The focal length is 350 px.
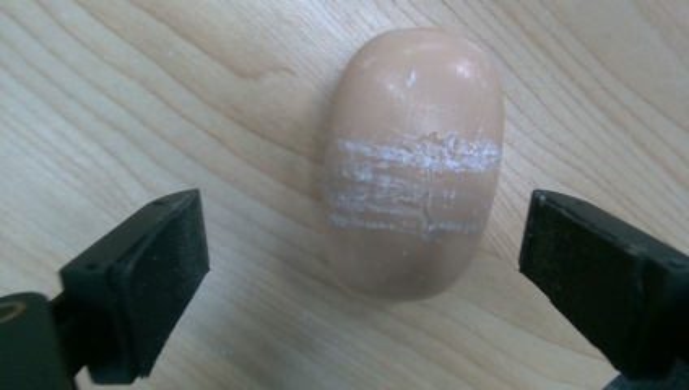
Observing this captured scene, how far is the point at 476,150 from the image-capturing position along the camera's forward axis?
0.108 meters

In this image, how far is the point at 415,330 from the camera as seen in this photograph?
0.151 m

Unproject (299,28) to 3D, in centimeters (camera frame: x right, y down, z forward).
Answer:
(-1.5, -5.7, 12.1)

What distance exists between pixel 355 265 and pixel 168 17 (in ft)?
0.341

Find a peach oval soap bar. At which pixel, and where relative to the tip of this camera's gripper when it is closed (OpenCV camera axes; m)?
[413, 163], offset (0.012, -0.016, -0.005)

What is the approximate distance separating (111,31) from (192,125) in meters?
0.039

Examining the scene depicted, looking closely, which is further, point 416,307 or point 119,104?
point 416,307

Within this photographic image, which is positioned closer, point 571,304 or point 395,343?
point 571,304

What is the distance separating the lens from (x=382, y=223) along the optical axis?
11.1 cm

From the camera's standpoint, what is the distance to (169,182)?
5.12 inches

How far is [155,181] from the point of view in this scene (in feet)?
0.425

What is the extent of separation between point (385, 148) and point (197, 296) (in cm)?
9.6

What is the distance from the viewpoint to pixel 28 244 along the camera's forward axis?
132 millimetres

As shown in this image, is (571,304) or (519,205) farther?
(519,205)

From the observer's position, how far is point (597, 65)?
130 millimetres

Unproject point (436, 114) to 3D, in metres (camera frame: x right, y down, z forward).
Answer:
(0.027, -0.024, 0.105)

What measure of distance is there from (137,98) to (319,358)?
0.406ft

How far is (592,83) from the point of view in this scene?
132 mm
